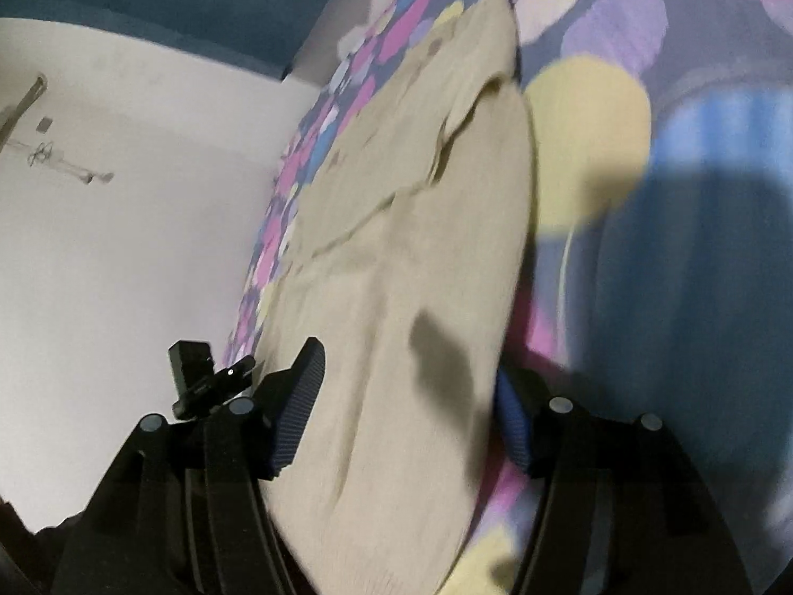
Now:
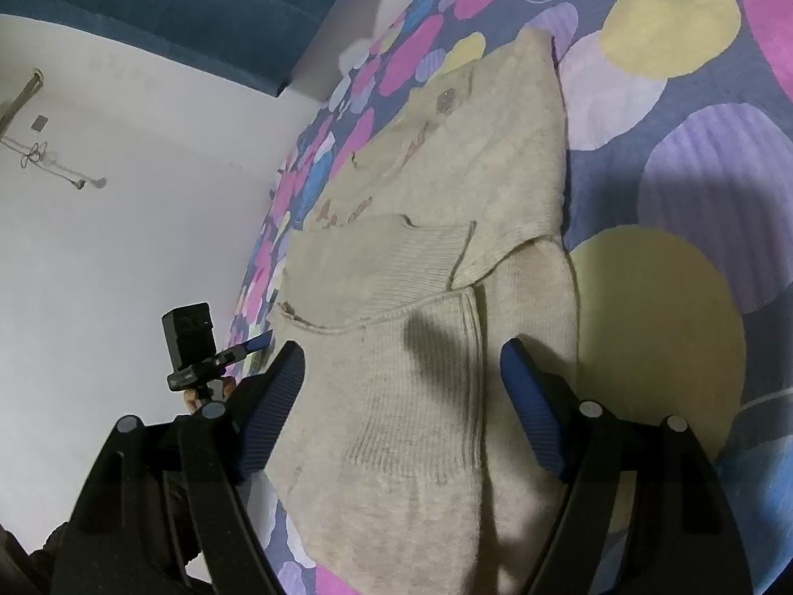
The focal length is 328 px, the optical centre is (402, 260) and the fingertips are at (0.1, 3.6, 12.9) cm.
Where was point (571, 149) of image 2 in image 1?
[520, 43]
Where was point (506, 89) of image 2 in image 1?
[475, 22]
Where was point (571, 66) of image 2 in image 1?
[521, 2]
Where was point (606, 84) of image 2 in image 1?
[543, 5]
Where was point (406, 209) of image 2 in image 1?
[407, 120]
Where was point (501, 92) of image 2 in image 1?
[473, 29]
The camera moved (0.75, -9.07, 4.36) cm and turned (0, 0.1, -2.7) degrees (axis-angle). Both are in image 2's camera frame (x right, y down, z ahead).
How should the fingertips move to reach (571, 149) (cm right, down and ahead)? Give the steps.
Match in image 1: (520, 43)
Lens distortion: too large to triangulate
Depth by eye ≈ 13.3 cm
Right of the camera ≈ 8.0 cm
Down from the camera ≈ -5.2 cm
From the fingertips = (right, down, depth) − fingertips = (8.0, -5.2, 13.3) − (0.1, 3.6, 12.9) = (7.9, -8.8, 0.4) cm
Between the fingers? no
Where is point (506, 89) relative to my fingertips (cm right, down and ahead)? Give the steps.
Match in image 1: (475, 22)
Lens distortion: too large to triangulate
Depth by eye ≈ 17.5 cm
Right of the camera ≈ 6.4 cm
Down from the camera ≈ -10.5 cm
From the fingertips = (right, down, depth) − fingertips = (6.4, -10.5, 17.5) − (0.1, 3.6, 12.9) = (6.3, -14.1, 4.6) cm
Between the fingers? no
